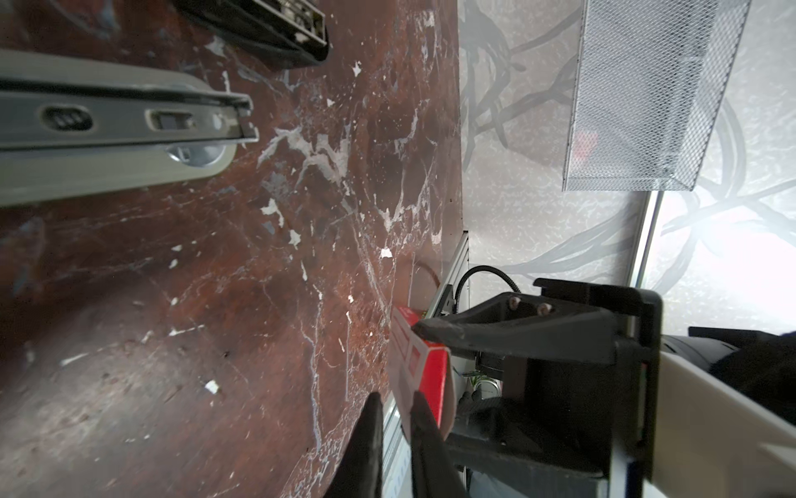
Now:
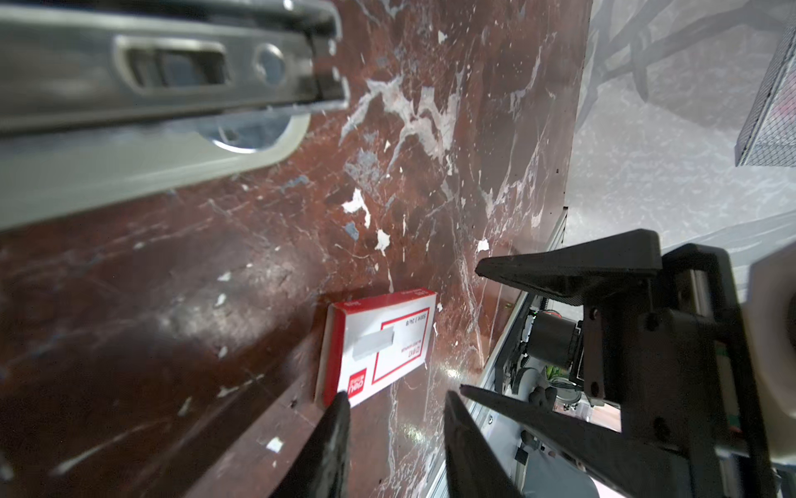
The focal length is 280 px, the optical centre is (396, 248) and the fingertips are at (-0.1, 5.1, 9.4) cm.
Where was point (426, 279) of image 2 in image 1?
[336, 274]
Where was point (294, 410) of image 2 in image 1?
[227, 360]
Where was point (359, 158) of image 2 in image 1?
[272, 178]
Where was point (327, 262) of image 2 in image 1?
[251, 248]
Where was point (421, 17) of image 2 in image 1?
[313, 91]
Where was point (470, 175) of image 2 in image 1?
[366, 197]
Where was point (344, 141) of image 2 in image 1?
[260, 166]
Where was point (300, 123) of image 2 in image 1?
[229, 152]
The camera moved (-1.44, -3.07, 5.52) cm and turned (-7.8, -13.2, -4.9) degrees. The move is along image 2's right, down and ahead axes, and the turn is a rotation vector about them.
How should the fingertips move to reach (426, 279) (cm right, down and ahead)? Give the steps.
Match in image 1: (336, 274)
Lens distortion: small
Corrected for the turn = (336, 274) rotated by (7.8, 13.2, 4.9) degrees = (401, 233)
Disparity in y = 233 - 279 = -46 px
Pixels from centre = 233 - 248 = -15 px
Depth = (focal length · move down - pixels from centre · move ahead) / disparity = (280 · (-3.07) - (-15) · 5.52) / (-46) = (-859.6 - (-82.8)) / (-46) = -776.8 / (-46) = 16.9 cm
Right of the camera = (x - centre x) · depth / focal length = (426 - 396) · 16.9 / 280 = 1.8 cm
Down from the camera = (y - centre y) · depth / focal length = (279 - 248) · 16.9 / 280 = 1.9 cm
From the fingertips = (right, down, depth) - fingertips = (1.8, 1.9, 16.9) - (-0.1, 5.1, 9.4) = (1.9, -3.2, 7.5) cm
Between the fingers? no
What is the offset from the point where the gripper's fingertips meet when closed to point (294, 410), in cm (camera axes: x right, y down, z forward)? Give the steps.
Match in image 1: (227, 360)
Lens distortion: small
Corrected for the turn = (227, 360) rotated by (7.8, 13.2, 4.9) degrees = (304, 299)
Disparity in y = 299 - 410 = -111 px
Pixels from centre = 299 - 248 = 51 px
Depth = (focal length · move down - pixels from centre · move ahead) / disparity = (280 · (-3.07) - 51 · 5.52) / (-111) = (-859.6 - 281.52) / (-111) = -1141.12 / (-111) = 10.3 cm
Right of the camera ≈ -3.7 cm
Down from the camera ≈ 5.6 cm
From the fingertips = (right, down, depth) - fingertips = (-3.7, 5.6, 10.3) - (-0.1, 5.1, 9.4) = (-3.6, 0.5, 0.9) cm
Between the fingers? maybe
